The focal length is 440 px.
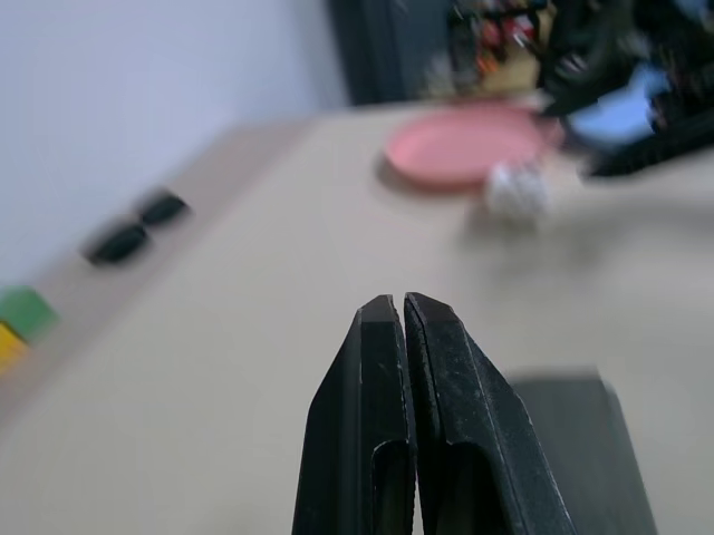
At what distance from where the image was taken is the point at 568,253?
344mm

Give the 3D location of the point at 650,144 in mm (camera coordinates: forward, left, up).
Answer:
(261, -175, 76)

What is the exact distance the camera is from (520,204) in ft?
1.246

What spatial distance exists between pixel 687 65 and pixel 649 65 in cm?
2.3

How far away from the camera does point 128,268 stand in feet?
1.679

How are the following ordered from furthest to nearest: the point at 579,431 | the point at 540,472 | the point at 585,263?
the point at 585,263
the point at 579,431
the point at 540,472

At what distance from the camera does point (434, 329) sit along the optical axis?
7.5cm

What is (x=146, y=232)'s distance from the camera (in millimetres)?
570

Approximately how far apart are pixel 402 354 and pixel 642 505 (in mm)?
171

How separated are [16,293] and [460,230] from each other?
0.443m

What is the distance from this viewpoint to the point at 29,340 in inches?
17.15

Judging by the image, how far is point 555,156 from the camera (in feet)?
1.535

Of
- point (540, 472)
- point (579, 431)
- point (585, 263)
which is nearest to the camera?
point (540, 472)

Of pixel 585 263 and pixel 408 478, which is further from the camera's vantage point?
pixel 585 263

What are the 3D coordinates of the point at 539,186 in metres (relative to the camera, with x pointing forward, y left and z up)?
(0.376, -0.154, 0.073)

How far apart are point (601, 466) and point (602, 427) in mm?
19

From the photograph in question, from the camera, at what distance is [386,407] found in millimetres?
62

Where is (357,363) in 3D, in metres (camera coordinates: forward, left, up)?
(0.070, 0.000, -0.015)

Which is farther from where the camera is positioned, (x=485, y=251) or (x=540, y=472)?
(x=485, y=251)

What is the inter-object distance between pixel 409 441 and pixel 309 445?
0.55 inches

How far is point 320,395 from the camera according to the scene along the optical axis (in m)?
0.069

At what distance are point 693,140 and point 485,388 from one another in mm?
269
